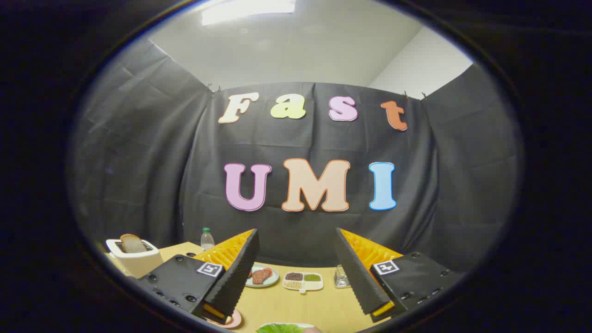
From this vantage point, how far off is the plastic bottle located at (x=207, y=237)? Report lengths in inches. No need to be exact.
around 20 in
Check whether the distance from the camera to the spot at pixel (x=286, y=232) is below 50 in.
yes
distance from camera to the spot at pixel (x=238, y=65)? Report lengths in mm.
around 1459 mm
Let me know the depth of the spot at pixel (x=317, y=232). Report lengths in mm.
around 724 mm
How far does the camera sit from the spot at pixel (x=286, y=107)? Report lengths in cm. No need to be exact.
around 95 cm
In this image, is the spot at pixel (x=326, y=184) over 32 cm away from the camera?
yes
